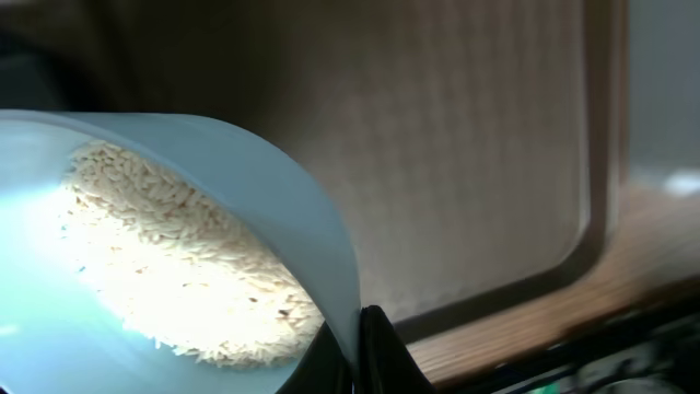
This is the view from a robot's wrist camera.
[request] Where along the depth axis is the spot at x=510, y=97, counting from the camera in cm? Digits only.
[reply] 23.8
[request] Where along the depth axis is the spot at x=597, y=212, counting from the camera in cm? Digits only.
[reply] 28.5
[request] Where along the depth axis is the spot at x=387, y=348, counting from the camera in cm? Digits only.
[reply] 6.8
[request] Where along the depth axis is the spot at x=26, y=355, counting from the camera in cm? Digits only.
[reply] 11.9
